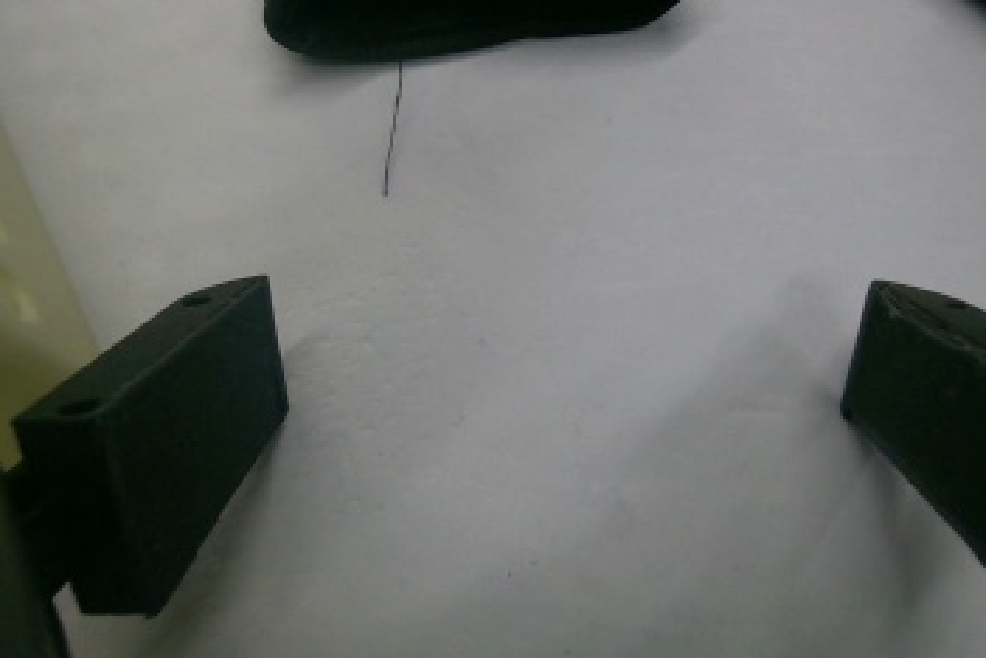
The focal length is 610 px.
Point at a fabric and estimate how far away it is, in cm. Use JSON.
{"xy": [341, 21], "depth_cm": 12.7}
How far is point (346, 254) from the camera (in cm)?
10.9
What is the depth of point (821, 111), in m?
0.126
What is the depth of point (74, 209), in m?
0.112
